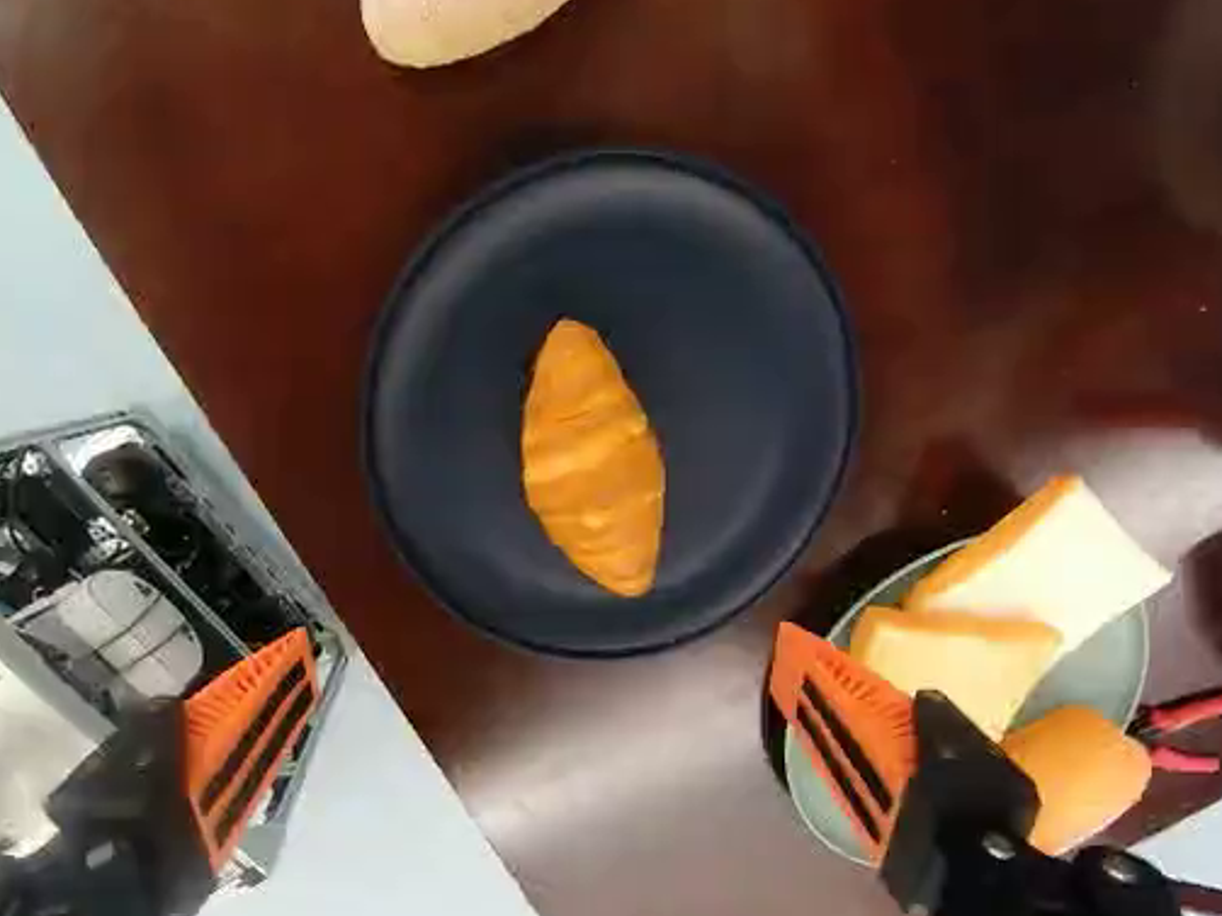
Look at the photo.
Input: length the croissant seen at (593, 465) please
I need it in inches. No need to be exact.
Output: close to 5 in
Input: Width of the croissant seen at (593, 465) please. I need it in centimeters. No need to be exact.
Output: Close to 7 cm.
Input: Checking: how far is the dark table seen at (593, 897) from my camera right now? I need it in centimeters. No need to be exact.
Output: Looks like 41 cm.
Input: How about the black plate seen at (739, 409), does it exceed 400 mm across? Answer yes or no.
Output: No.
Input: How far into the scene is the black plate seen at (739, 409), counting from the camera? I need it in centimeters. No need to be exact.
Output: Approximately 31 cm.
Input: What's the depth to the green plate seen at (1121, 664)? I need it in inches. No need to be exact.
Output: I'd estimate 15 in.
